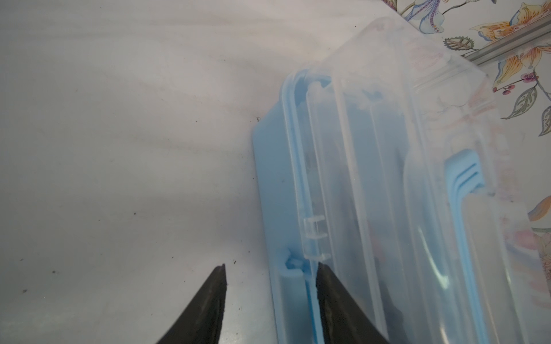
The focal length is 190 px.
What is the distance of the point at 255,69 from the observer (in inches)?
7.65

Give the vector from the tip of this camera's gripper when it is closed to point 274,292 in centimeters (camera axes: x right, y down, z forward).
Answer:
(0.2, 4.9, 7.1)

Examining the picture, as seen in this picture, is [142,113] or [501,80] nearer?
[142,113]

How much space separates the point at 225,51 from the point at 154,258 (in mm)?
172

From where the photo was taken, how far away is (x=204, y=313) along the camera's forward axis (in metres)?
0.065

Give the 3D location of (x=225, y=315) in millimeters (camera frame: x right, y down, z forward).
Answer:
(-36, 105, 146)

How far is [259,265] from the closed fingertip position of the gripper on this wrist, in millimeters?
77

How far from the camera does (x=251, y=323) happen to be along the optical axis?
154mm

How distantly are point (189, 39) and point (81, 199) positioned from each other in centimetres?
13.8

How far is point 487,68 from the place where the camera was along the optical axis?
1.797ft

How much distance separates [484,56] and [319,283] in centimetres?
80.2

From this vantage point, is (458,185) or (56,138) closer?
(458,185)

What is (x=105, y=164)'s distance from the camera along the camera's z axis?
0.125 meters

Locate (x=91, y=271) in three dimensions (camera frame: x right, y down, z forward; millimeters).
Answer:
(-108, 58, 115)

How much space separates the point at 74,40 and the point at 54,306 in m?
0.153

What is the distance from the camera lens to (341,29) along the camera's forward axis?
0.937ft

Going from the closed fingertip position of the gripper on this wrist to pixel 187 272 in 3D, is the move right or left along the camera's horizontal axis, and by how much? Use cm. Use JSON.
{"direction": "left", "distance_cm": 6.0}

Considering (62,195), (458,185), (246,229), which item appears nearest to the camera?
(458,185)

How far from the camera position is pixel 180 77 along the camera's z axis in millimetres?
157

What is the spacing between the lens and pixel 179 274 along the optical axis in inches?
5.37

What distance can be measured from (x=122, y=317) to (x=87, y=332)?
0.016 meters

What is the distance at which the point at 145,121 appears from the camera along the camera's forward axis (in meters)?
0.140

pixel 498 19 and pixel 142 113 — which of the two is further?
pixel 498 19

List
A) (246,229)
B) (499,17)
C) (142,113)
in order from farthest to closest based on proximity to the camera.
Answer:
(499,17), (246,229), (142,113)

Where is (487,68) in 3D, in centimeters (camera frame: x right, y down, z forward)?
(61.0, -26.3, 54.8)

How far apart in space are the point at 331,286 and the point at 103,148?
15.3 centimetres

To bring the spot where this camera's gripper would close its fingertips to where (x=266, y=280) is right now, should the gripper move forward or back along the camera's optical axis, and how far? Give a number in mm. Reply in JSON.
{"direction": "forward", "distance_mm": 72}
